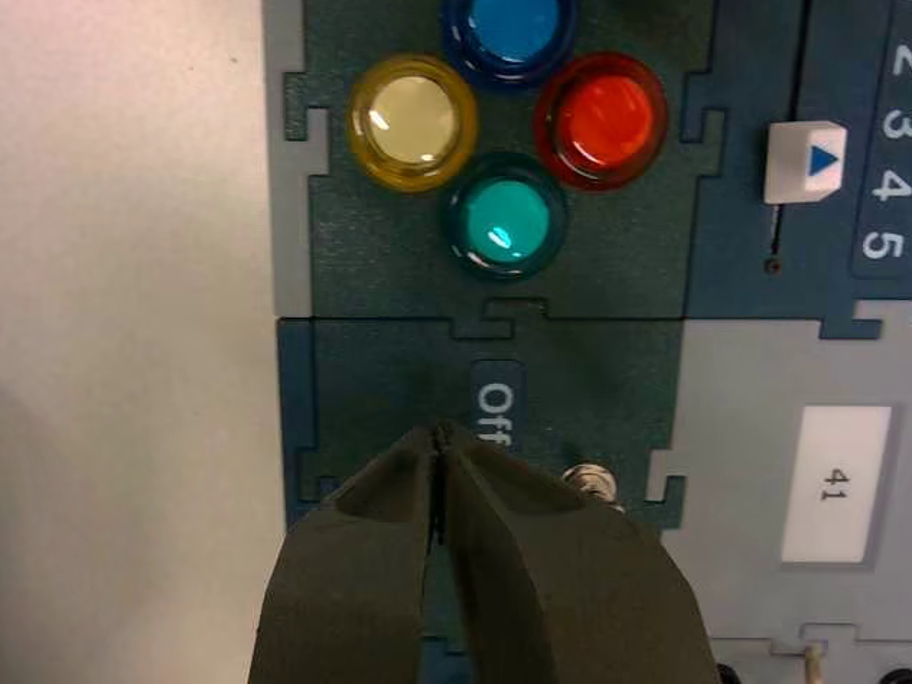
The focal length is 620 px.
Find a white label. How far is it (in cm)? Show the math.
Location: (840, 446)
Edge pixels: (792, 477), (876, 490)
Apparent size = √((876 - 792)² + (490 - 477)²) = 85 px
Physical size ≈ 2.5 cm
Depth = focal length · physical size / apparent size = 620 · 2.5 / 85 = 18.2 cm
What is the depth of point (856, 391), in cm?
16.9
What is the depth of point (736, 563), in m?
0.181
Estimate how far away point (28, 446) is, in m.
0.267
